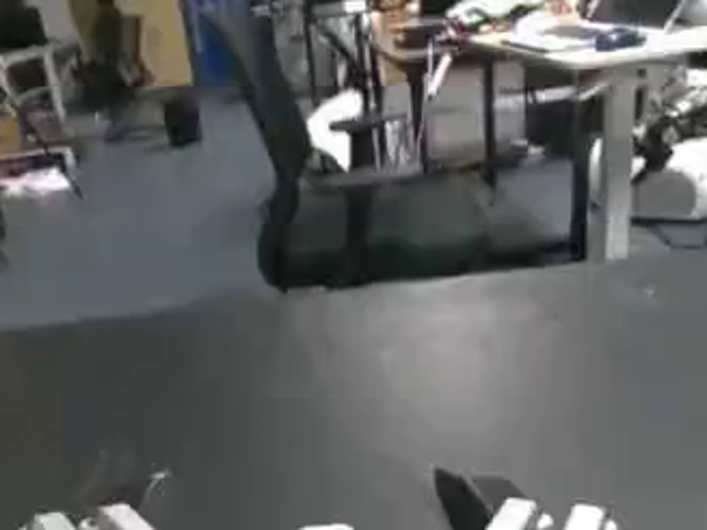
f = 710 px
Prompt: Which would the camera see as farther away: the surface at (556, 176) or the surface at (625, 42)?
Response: The surface at (556, 176)

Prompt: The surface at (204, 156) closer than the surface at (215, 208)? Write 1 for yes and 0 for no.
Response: 0

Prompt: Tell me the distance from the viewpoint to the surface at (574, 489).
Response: 0.34 m

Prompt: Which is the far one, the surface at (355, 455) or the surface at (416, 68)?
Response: The surface at (416, 68)

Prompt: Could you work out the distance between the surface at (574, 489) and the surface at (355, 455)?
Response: 0.11 m

